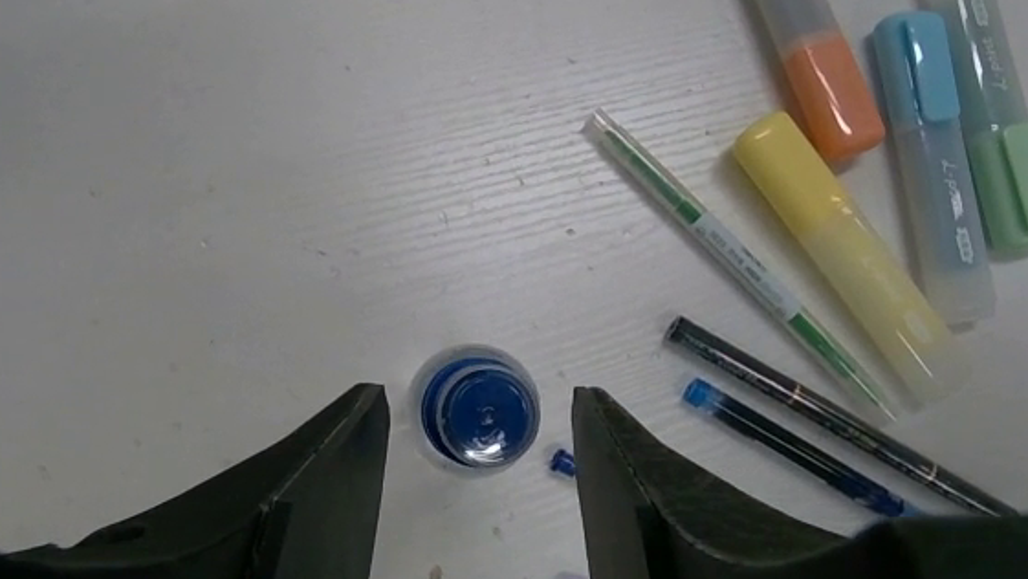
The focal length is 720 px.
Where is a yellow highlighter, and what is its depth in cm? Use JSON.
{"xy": [776, 154], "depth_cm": 24.8}
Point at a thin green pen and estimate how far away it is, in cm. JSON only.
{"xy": [607, 136], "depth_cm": 25.6}
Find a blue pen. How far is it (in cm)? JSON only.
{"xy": [913, 55], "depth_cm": 25.7}
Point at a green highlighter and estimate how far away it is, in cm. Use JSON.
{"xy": [1023, 215], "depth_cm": 25.6}
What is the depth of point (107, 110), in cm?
24.4
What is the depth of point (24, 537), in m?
0.227
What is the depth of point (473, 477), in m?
0.242
